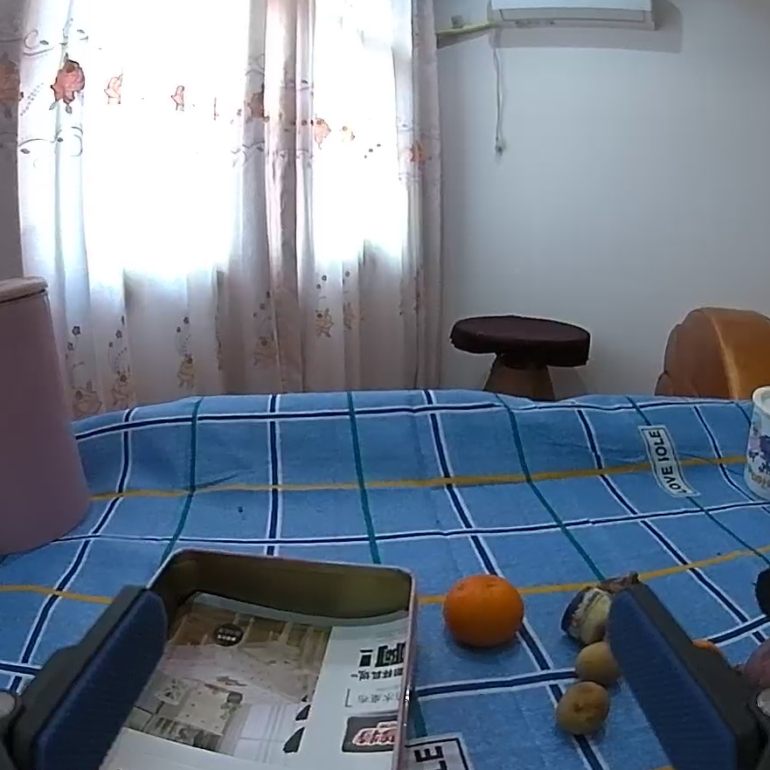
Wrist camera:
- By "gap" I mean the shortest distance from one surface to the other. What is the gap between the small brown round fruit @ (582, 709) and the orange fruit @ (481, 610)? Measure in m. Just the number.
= 0.058
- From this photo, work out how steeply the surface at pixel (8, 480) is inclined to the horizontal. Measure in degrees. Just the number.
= 84
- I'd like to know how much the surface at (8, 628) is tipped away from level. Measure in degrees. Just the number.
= 0
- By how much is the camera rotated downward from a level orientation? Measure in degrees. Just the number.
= 17
